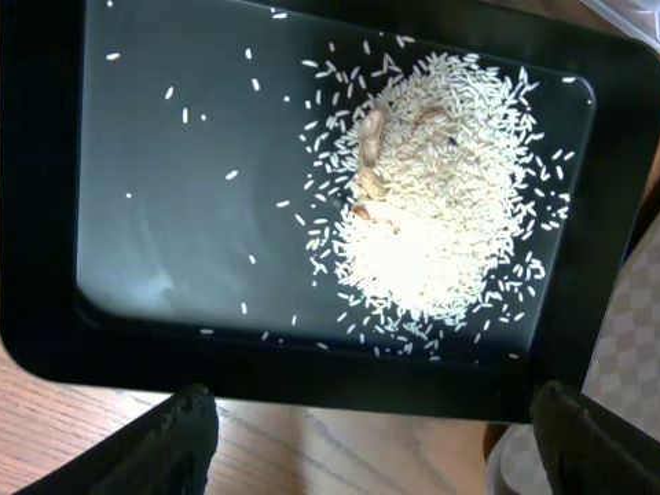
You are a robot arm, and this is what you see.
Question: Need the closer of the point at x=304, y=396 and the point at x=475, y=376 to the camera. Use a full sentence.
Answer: Of the point at x=304, y=396 and the point at x=475, y=376, nearest the camera position is the point at x=304, y=396.

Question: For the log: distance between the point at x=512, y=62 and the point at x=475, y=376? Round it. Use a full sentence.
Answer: Taking depth into account, the point at x=512, y=62 and the point at x=475, y=376 are 17 cm apart.

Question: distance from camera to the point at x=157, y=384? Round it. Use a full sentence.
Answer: By my estimate, the point at x=157, y=384 is 21 cm from the camera.

